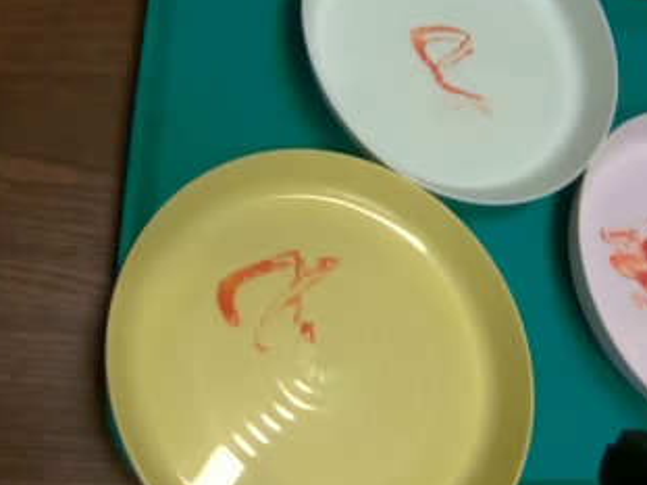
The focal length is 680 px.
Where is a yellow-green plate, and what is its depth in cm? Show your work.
Position in the image: (321, 356)
Opposite edges: (109, 370), (529, 370)
Span in pixels = 529 - 109 = 420 px
Physical span: about 18.1 cm
Distance from the camera = focal length * physical span / span in pixels = 680 * 18.1 / 420 = 29.3 cm
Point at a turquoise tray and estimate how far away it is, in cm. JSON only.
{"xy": [227, 105], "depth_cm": 33.5}
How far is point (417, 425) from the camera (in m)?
0.293
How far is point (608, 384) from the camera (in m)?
0.341
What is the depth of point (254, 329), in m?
0.290
